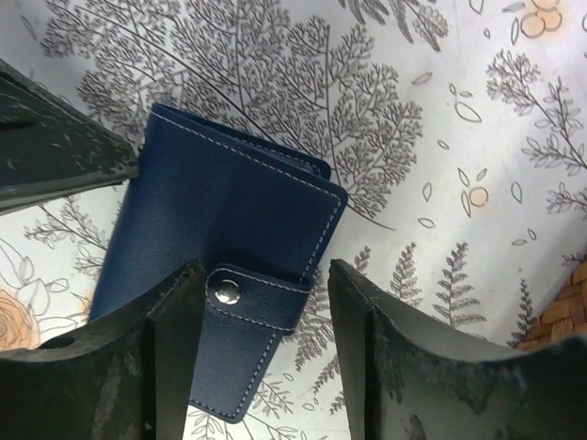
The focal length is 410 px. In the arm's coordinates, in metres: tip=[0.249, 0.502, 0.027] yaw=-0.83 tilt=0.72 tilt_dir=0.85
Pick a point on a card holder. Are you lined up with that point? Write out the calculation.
Card holder: at (235, 204)
Going straight down, the gripper lands at: (266, 269)
Offset right in the picture ≈ -0.010 m
Offset up in the picture ≈ 0.024 m
Picture right, in the arm's axes = (cos(yaw), sin(yaw)) = (cos(-0.83), sin(-0.83)) = (0.675, -0.738)
Picture up, in the arm's axes = (-sin(yaw), cos(yaw)) = (0.738, 0.675)
Move = offset right × picture right + offset up × picture up = -0.010 × (0.675, -0.738) + 0.024 × (0.738, 0.675) = (0.011, 0.024) m
Goal = tip + move = (0.249, 0.502) + (0.011, 0.024) = (0.260, 0.526) m
Length of the move = √(0.011² + 0.024²) = 0.026 m
Lined up (within 0.02 m)? 0.026 ≥ 0.02, so no
